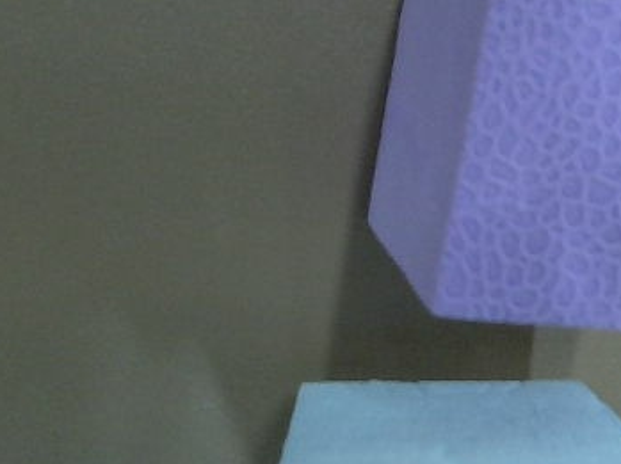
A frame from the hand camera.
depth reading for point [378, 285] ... 19 centimeters.
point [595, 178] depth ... 13 centimeters.
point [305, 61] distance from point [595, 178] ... 7 centimeters.
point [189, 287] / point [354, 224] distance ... 4 centimeters.
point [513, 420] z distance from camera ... 14 centimeters.
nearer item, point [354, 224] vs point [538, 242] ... Point [538, 242].
